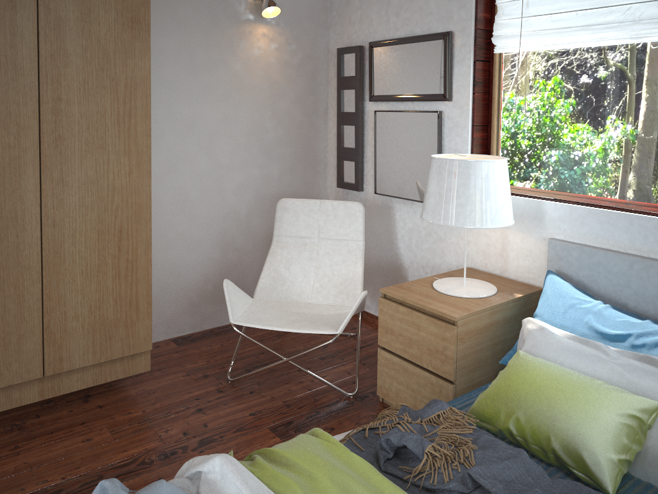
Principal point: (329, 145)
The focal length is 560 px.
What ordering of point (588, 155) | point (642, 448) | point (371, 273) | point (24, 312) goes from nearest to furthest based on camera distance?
1. point (642, 448)
2. point (24, 312)
3. point (588, 155)
4. point (371, 273)

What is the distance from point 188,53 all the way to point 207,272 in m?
1.27

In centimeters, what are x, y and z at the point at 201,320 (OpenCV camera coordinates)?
(-75, 103, 328)

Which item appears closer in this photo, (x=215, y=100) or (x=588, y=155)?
(x=588, y=155)

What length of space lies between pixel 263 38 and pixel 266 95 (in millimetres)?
349

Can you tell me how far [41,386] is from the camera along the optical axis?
7.37ft

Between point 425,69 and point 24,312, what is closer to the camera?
point 24,312

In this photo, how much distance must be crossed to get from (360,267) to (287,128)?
1.06 m

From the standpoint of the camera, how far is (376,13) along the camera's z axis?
3368mm

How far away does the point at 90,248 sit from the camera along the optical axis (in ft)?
7.55

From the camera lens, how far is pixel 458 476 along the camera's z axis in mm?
1411

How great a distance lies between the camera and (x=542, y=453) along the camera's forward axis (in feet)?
5.21

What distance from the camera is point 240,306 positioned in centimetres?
269

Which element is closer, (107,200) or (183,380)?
(107,200)

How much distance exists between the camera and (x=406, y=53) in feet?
10.3

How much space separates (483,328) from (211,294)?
1696mm

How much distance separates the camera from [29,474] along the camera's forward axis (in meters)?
1.98

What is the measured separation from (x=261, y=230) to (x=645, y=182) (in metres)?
2.13

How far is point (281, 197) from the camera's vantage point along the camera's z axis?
11.7 feet

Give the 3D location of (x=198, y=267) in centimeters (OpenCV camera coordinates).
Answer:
(-76, 71, 325)

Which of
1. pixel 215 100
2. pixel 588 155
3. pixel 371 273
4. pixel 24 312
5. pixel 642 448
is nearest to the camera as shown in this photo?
pixel 642 448

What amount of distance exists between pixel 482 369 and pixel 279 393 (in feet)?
3.05

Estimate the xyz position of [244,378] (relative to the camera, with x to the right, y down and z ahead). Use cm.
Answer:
(-41, 113, 271)
